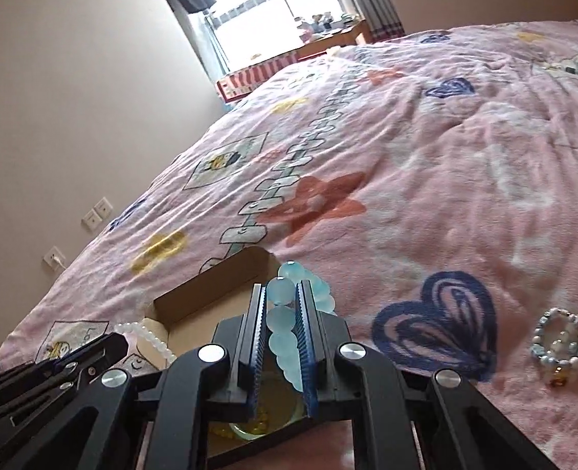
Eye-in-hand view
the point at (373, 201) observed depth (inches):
16
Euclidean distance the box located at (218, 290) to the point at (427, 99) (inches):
23
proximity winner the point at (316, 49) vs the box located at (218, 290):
box located at (218, 290)
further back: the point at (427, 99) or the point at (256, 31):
point at (256, 31)
